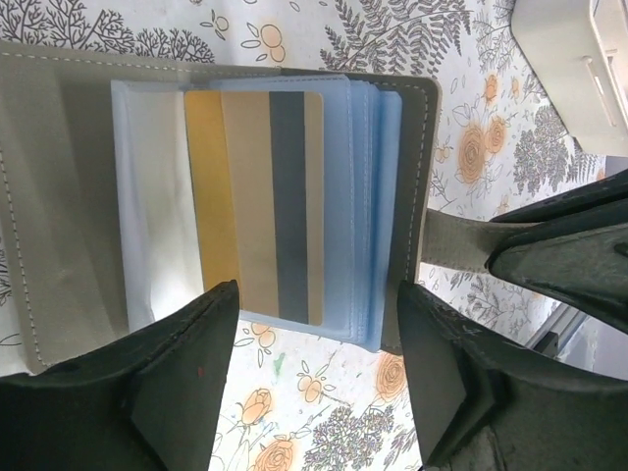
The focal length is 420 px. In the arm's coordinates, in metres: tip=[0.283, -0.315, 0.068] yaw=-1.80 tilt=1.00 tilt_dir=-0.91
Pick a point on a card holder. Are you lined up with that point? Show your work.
Card holder: pixel (47, 147)
Going straight down, the gripper lands at: (310, 290)
Offset right in the picture: about -0.067 m
Offset up in the picture: about 0.050 m
Picture right, in the arm's axes = (cos(yaw), sin(yaw)) = (cos(-1.80), sin(-1.80)) = (-0.227, -0.974)
Picture up, in the arm's axes = (-sin(yaw), cos(yaw)) = (0.974, -0.227)
Move = offset right * picture right + offset up * picture up = -0.067 * (-0.227, -0.974) + 0.050 * (0.974, -0.227) = (0.064, 0.054) m
New position = tip + move = (0.283, -0.315) + (0.064, 0.054) = (0.347, -0.261) m
Distance to move = sqrt(0.064^2 + 0.054^2) = 0.084 m
Lined up (within 0.02 m)? 0.084 >= 0.02, so no
